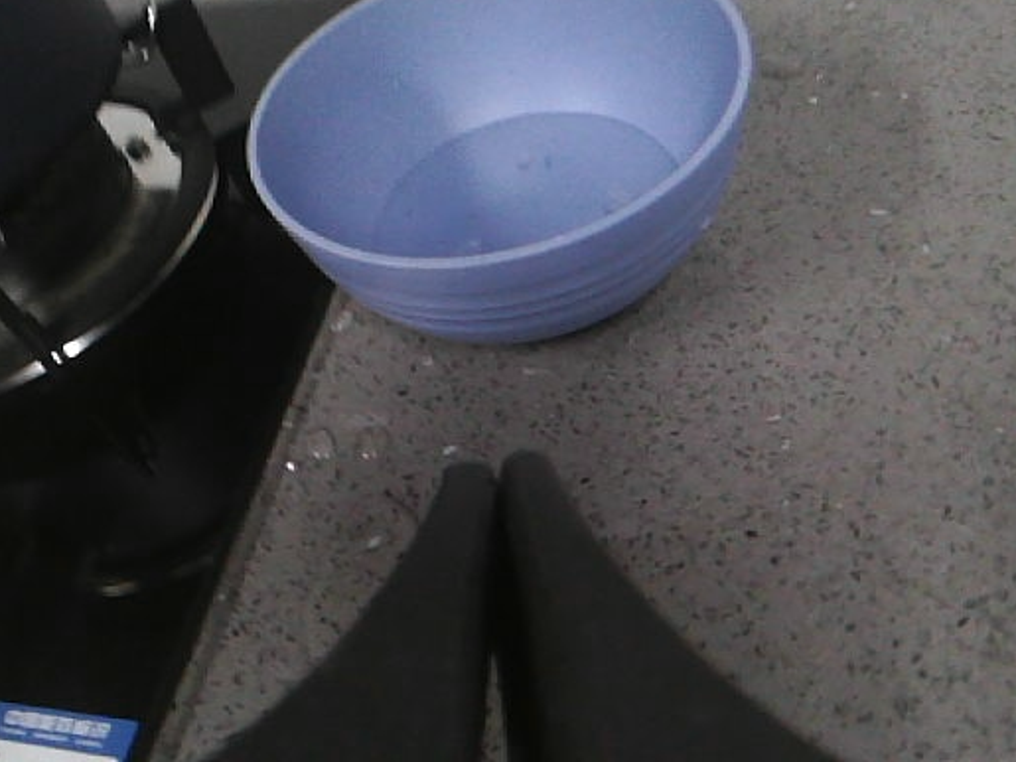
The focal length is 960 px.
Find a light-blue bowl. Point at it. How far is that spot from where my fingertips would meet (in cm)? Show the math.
Where the fingertips would meet: at (510, 530), depth ~ 11.7 cm
Light-blue bowl: at (494, 149), depth ~ 34.9 cm
Ahead = object depth - fingertip depth = 34.9 - 11.7 = 23.2 cm
Right of the fingertips ~ -0.4 cm
Down from the fingertips ~ -7.5 cm
Distance = sqrt(ahead**2 + right**2 + down**2) = sqrt(23.2**2 + (-0.4)**2 + (-7.5)**2) = 24.4 cm
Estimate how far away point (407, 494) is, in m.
0.276
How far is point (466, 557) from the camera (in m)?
0.088
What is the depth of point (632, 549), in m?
0.251
